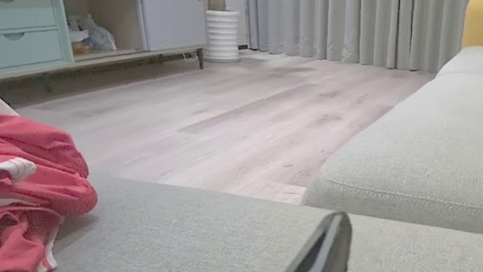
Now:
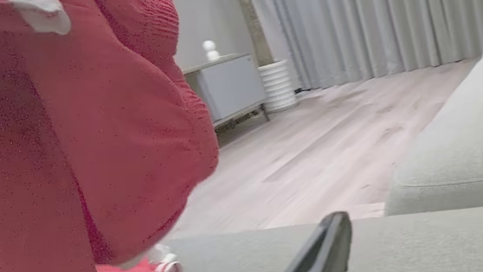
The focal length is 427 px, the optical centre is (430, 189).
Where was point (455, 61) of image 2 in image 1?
[410, 69]
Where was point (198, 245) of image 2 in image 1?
[99, 184]
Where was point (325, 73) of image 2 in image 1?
[277, 38]
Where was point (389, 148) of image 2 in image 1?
[322, 135]
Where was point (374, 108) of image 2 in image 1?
[317, 90]
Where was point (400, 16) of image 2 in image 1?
[369, 8]
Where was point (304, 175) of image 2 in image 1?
[225, 136]
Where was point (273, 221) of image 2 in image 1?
[180, 175]
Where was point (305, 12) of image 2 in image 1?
out of view
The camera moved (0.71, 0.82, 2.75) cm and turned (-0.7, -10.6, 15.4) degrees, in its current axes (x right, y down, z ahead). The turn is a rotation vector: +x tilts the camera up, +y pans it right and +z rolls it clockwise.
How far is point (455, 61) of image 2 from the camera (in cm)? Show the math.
Same point in image 1: (410, 69)
Lens distortion: small
With the camera's turn undone = (410, 69) rotated by (0.7, 10.6, -15.4) degrees = (456, 62)
Disparity in x = 456 - 455 = 1 px, too small to triangulate
Depth by eye ≈ 365.0 cm
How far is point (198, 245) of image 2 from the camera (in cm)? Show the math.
Same point in image 1: (99, 184)
Lens distortion: too large to triangulate
Depth by eye ≈ 49.0 cm
